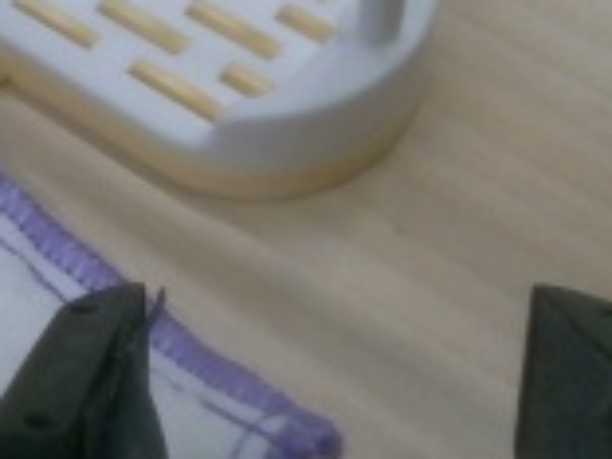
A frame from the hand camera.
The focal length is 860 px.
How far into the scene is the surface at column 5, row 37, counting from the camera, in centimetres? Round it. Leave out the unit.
17
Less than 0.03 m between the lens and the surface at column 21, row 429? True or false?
False.
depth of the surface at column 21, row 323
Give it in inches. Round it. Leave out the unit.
6
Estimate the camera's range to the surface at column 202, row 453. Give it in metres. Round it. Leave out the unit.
0.14
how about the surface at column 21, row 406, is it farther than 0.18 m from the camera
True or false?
False.
